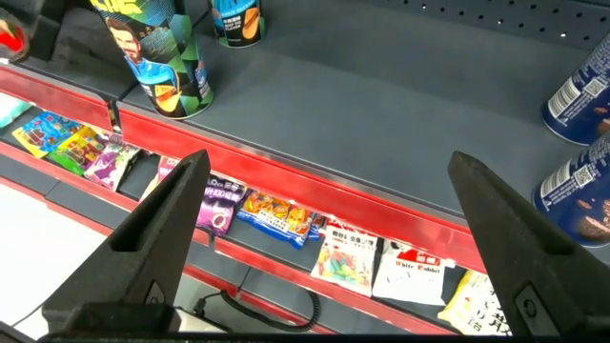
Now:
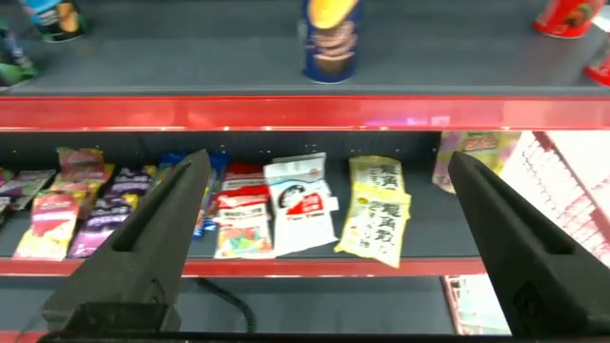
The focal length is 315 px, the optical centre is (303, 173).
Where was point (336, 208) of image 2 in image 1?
[452, 267]
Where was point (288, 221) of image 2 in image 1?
[396, 265]
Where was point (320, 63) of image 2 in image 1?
[584, 224]
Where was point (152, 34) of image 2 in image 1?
[335, 60]
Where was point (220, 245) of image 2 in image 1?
[320, 262]
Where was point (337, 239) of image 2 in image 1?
[444, 305]
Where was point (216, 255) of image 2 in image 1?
[314, 272]
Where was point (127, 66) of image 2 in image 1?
[307, 116]
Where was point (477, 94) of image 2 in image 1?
out of view
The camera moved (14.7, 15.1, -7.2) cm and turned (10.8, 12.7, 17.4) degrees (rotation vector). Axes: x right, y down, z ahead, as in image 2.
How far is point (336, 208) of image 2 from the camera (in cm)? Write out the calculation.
Match in image 1: (452, 267)
Lens distortion: small
With the camera's turn undone = (452, 267) rotated by (-10.8, -12.7, -17.4) degrees = (409, 285)
Disparity in y = 285 - 208 = 77 px
Pixels from centre = 285 - 173 = 112 px
Depth = (focal length × move down - pixels from centre × move ahead) / disparity = (315 × 15.1 - 112 × (-7.2)) / 77 = (4756.5 - (-806.4)) / 77 = 5562.9 / 77 = 72.2 cm
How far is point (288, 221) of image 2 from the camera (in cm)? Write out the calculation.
Match in image 1: (396, 265)
Lens distortion: small
With the camera's turn undone = (396, 265) rotated by (-10.8, -12.7, -17.4) degrees = (360, 304)
Disparity in y = 304 - 221 = 83 px
Pixels from centre = 304 - 173 = 131 px
Depth = (focal length × move down - pixels from centre × move ahead) / disparity = (315 × 15.1 - 131 × (-7.2)) / 83 = (4756.5 - (-943.2)) / 83 = 5699.7 / 83 = 68.7 cm
